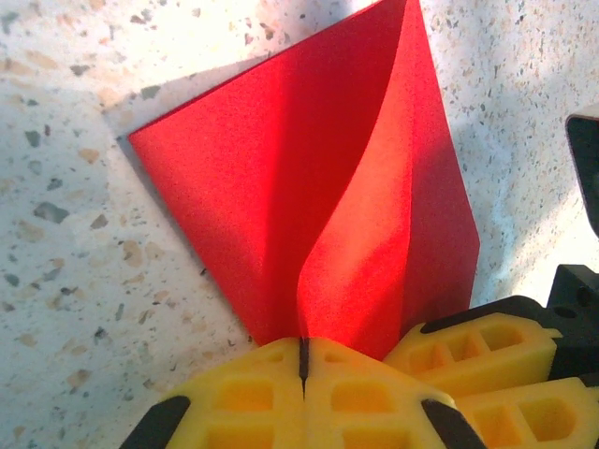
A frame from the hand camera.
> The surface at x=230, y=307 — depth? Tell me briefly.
Seen from the camera, the surface at x=230, y=307 lies at a depth of 88 millimeters.
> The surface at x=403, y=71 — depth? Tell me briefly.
Seen from the camera, the surface at x=403, y=71 lies at a depth of 106 millimeters.
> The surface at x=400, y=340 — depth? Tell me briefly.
Seen from the camera, the surface at x=400, y=340 lies at a depth of 126 millimeters.
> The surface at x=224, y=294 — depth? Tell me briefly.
Seen from the camera, the surface at x=224, y=294 lies at a depth of 85 millimeters.
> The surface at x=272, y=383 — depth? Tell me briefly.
Seen from the camera, the surface at x=272, y=383 lies at a depth of 69 millimeters.
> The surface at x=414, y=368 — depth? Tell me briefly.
Seen from the camera, the surface at x=414, y=368 lies at a depth of 115 millimeters.
